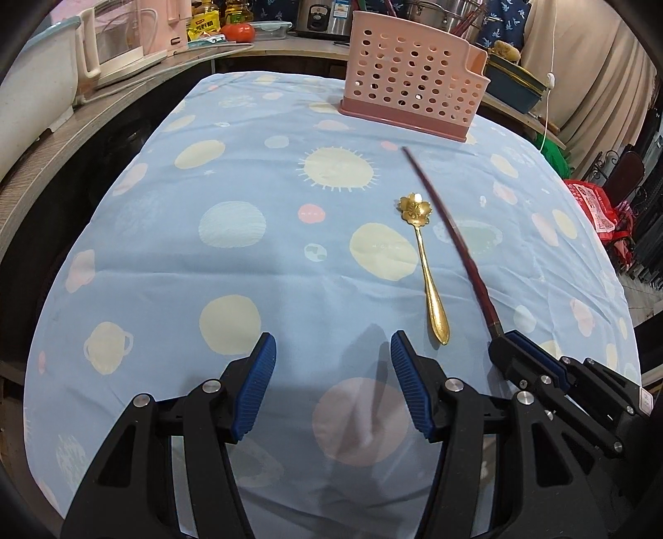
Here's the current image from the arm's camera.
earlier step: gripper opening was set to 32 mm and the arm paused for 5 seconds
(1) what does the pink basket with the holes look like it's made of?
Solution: plastic, by the look of it
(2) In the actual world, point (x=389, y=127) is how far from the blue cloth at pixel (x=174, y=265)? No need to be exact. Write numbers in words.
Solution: twenty-eight centimetres
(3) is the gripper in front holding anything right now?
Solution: no, its jaws are open and empty
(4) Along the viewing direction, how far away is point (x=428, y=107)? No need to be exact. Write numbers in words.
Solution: twenty-six centimetres
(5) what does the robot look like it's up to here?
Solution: it seems to be tidying utensils from the table, probably into the pink holder.
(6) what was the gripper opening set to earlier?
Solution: it was set to 32 mm.
